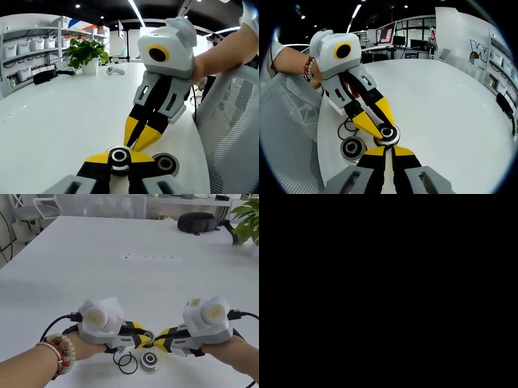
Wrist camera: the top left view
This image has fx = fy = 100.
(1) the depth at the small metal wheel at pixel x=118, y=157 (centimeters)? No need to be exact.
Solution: About 11 cm.
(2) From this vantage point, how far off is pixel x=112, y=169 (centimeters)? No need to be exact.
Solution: Around 10 cm.
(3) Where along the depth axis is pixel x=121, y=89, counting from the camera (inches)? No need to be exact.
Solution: 16 in from the camera.
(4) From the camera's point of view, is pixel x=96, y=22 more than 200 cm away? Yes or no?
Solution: yes
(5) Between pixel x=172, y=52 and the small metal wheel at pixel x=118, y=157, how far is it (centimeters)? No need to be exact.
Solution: About 14 cm apart.
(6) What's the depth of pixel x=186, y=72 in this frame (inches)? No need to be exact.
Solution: Estimated at 5 in.
